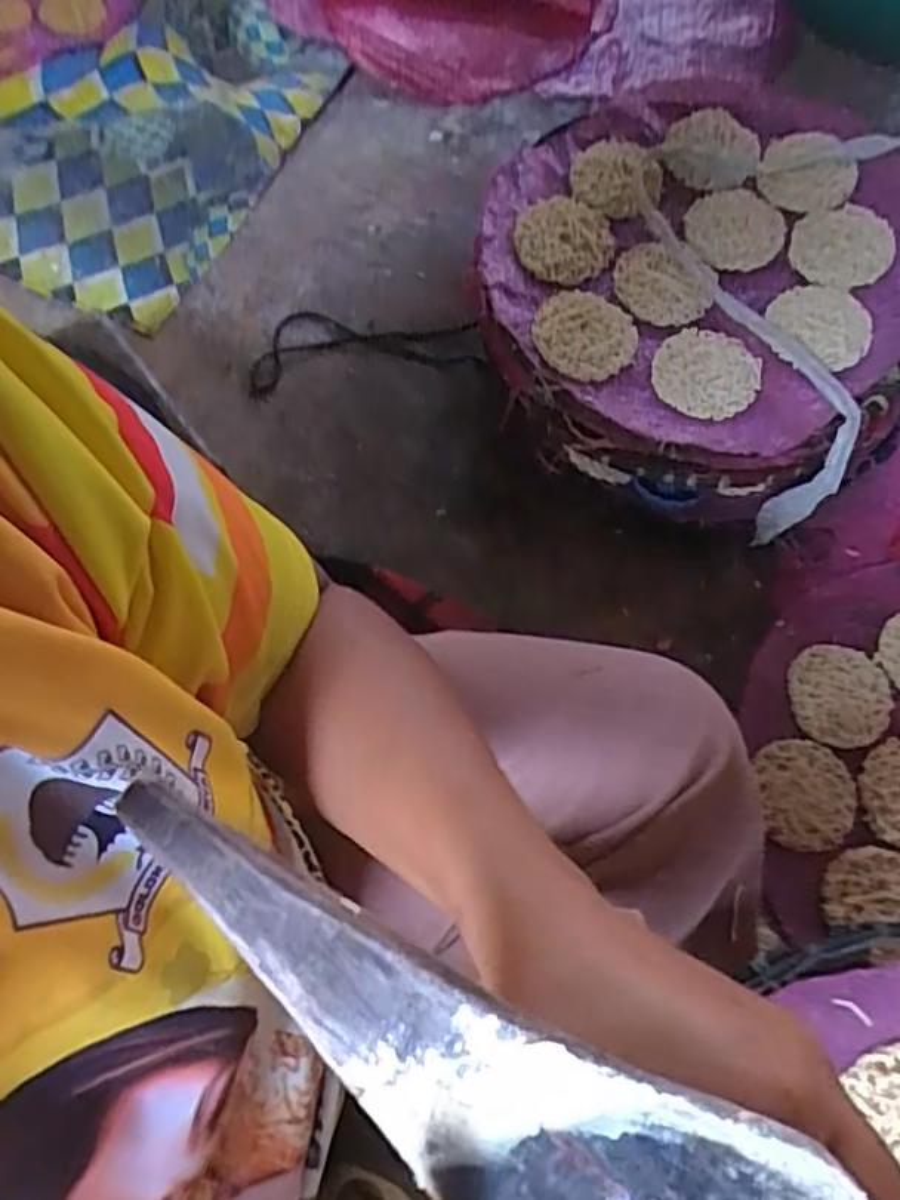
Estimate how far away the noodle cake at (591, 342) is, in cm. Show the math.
Edge pixels: (531, 337), (638, 337)
True size ≈ 8.2 cm
Size in pixels = 638 - 531 = 107 px
Focal length ≈ 860 px
Distance from the camera = focal length × true size / size in pixels = 860 × 8.2 / 107 = 65.9 cm
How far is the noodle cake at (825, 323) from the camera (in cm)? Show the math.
Edge pixels: (785, 290), (866, 355)
True size ≈ 7.8 cm
Size in pixels = √((866 - 785)² + (355 - 290)²) = 104 px
Distance from the camera = focal length × true size / size in pixels = 860 × 7.8 / 104 = 64.5 cm
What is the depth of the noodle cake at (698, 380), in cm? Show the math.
Edge pixels: (650, 375), (761, 374)
True size ≈ 8.2 cm
Size in pixels = √((761 - 650)² + (375 - 374)²) = 111 px
Distance from the camera = focal length × true size / size in pixels = 860 × 8.2 / 111 = 63.5 cm
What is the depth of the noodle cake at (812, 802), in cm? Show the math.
Edge pixels: (805, 739), (805, 853)
True size ≈ 8.2 cm
Size in pixels = 853 - 739 = 114 px
Distance from the camera = focal length × true size / size in pixels = 860 × 8.2 / 114 = 61.9 cm
